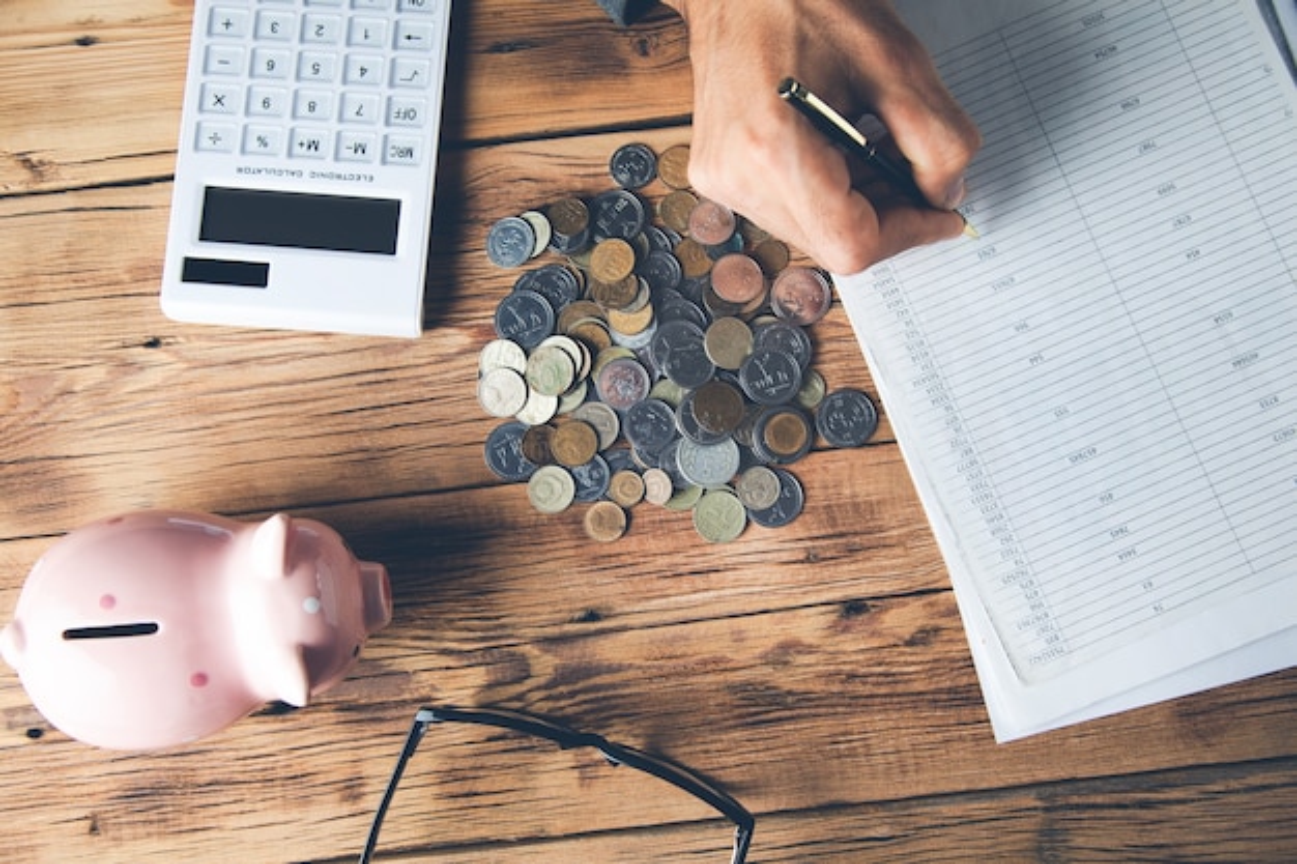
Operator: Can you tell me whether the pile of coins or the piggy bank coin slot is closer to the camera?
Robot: piggy bank coin slot
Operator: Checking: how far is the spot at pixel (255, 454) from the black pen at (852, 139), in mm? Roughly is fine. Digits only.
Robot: 291
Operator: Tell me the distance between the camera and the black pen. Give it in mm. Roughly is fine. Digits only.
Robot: 532
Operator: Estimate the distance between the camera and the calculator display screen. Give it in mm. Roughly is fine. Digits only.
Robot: 625
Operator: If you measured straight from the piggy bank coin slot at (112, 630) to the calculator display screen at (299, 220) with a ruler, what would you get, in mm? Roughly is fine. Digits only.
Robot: 190
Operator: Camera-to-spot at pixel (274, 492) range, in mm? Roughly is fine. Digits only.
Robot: 637
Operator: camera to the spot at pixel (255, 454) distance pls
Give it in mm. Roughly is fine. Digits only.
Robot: 638
